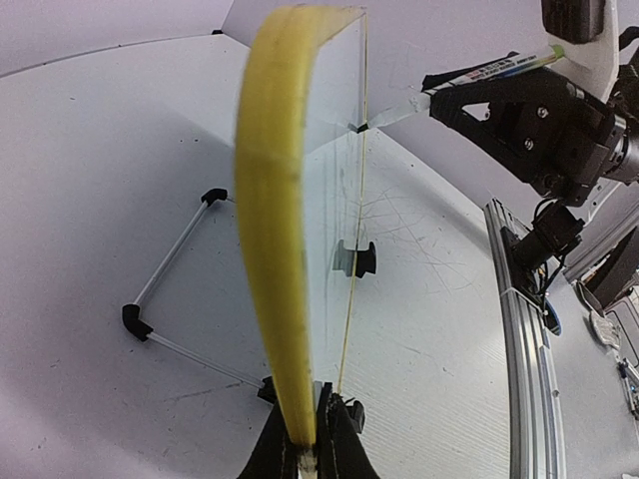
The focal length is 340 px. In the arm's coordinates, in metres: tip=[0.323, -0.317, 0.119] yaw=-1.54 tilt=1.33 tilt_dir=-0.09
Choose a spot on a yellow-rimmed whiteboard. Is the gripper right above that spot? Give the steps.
Yellow-rimmed whiteboard: pixel (303, 65)
Going straight down, the gripper lands at: (220, 459)
Error right in the image ≈ -0.042 m, ignoring height (the point only appears right of the landing spot because of the viewpoint)
Error up in the image ≈ 0.001 m
Image right, in the arm's axes = (cos(yaw), sin(yaw)) = (cos(-1.54), sin(-1.54)) = (0.031, -1.000)
Image up, in the arm's axes = (-sin(yaw), cos(yaw)) = (1.000, 0.031)
Move = error right × image right + error up × image up = -0.042 × (0.031, -1.000) + 0.001 × (1.000, 0.031) = (0.000, 0.042) m
Target = tip + move = (0.323, -0.317) + (0.000, 0.042) = (0.323, -0.275) m
Distance to move = √(0.000² + 0.042²) = 0.042 m
Lined up (within 0.02 m)? 0.042 ≥ 0.02, so no
